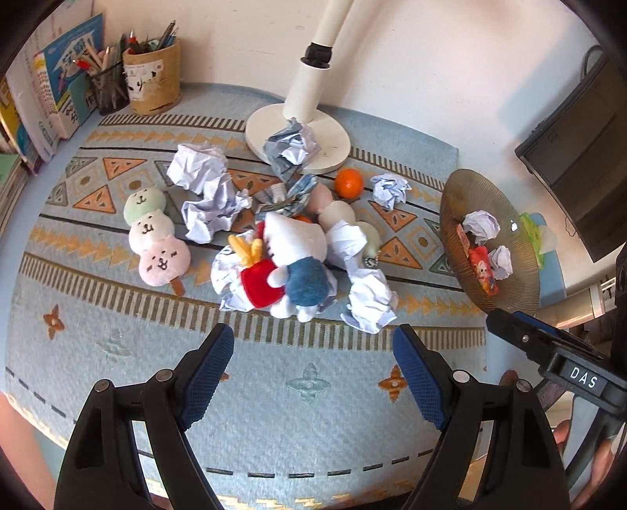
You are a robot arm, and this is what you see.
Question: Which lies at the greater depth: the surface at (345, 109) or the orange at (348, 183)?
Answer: surface at (345, 109)

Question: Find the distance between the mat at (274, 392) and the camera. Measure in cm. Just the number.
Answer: 20.2

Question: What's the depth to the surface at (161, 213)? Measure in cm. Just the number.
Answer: 20.8

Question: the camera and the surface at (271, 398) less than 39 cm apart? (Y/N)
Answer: Y

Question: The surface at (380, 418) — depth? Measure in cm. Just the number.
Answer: 21.5

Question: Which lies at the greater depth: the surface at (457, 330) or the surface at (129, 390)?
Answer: surface at (457, 330)

